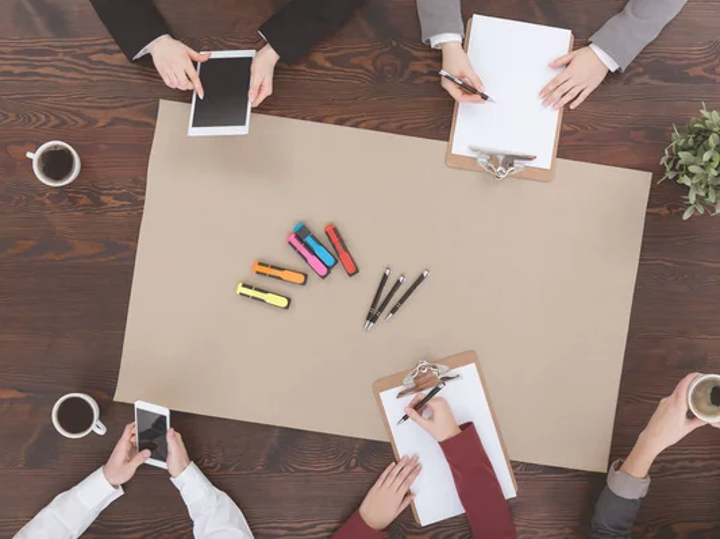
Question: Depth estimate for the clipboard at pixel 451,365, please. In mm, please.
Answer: 1836

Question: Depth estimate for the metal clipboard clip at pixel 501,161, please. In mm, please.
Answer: 1806

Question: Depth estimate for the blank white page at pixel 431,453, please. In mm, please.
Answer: 1854

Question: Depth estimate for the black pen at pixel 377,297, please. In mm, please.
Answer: 1826

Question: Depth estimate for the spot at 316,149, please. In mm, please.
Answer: 1843

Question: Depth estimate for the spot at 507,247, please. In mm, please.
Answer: 1838

